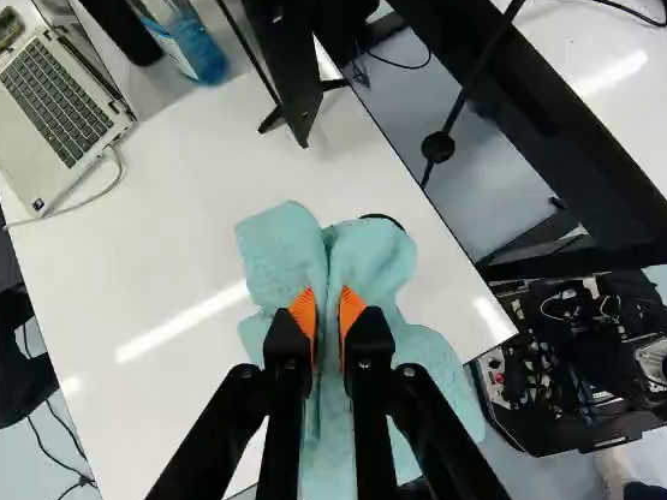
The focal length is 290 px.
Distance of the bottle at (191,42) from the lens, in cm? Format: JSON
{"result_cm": 38.2}

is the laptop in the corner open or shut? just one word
open

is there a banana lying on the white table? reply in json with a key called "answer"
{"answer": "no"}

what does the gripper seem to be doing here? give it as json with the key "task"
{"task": "handling a light teal cloth on a white table"}

